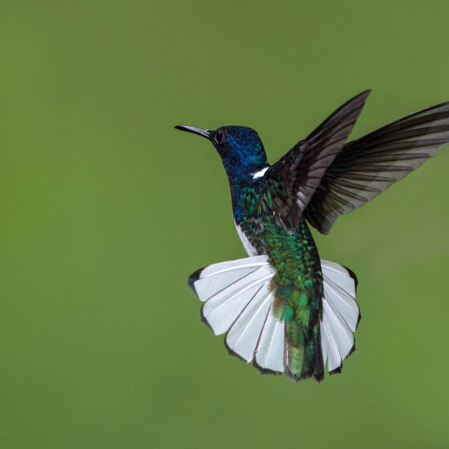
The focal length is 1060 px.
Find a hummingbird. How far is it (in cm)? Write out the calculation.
Location: (283, 247)
Edge pixels: (235, 353), (367, 91)
Size in the image = √((367 − 235)² + (353 − 91)²) = 293 px
Physical size ≈ 11.3 cm
Distance = focal length × physical size ÷ size in the image = 1060 × 11.3 ÷ 293 = 40.9 cm
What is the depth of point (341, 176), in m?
0.428
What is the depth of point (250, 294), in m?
0.400
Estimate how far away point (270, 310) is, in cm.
41.3
